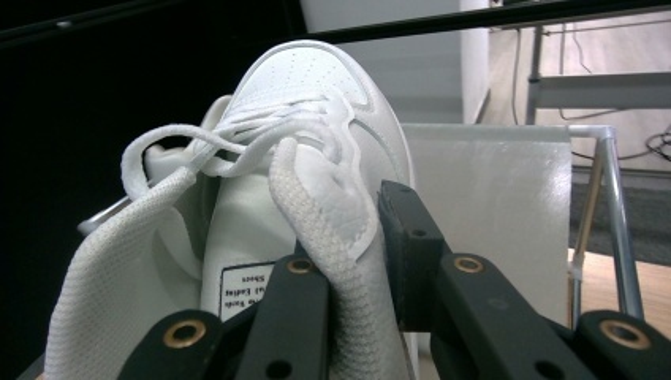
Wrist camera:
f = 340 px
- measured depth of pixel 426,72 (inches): 62.8
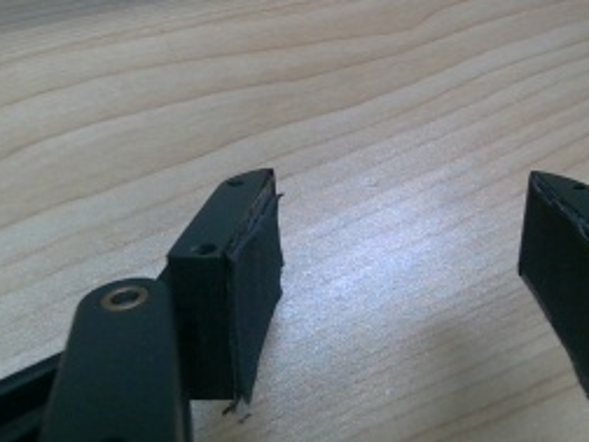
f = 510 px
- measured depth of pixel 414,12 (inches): 6.5
